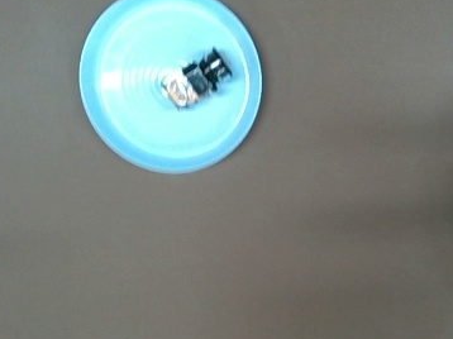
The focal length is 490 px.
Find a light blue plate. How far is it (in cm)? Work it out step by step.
Location: (157, 29)
Endpoints: (80, 79), (261, 79)
Span in pixels = 261 - 80 = 181 px
Real span ≈ 18.4 cm
Depth = focal length × real span / span in pixels = 490 × 18.4 / 181 = 49.8 cm
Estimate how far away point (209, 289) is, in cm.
56.8
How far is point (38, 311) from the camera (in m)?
0.560
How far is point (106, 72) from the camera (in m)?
0.504
